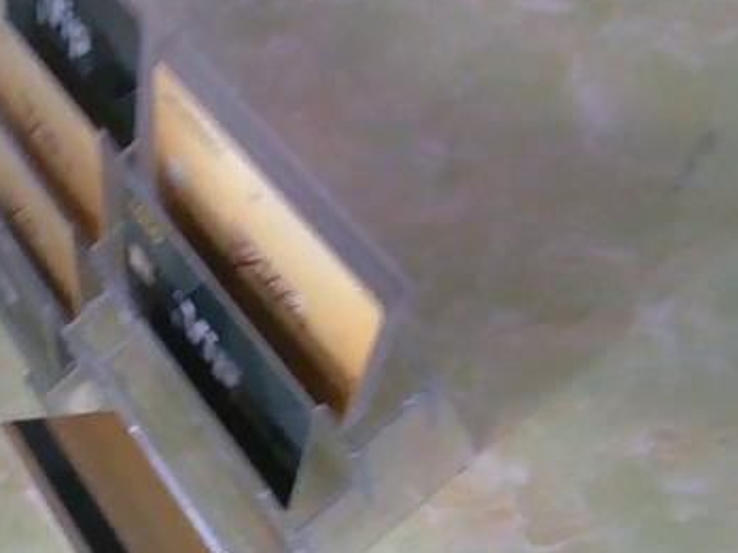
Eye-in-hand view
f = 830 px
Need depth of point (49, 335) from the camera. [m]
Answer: about 0.297 metres
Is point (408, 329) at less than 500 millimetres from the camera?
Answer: yes
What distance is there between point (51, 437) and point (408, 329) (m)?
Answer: about 0.120 metres
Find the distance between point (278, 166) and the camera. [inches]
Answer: about 7.0 inches
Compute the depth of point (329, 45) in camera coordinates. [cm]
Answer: about 32.8 centimetres
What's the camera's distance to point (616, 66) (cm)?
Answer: about 30.0 centimetres
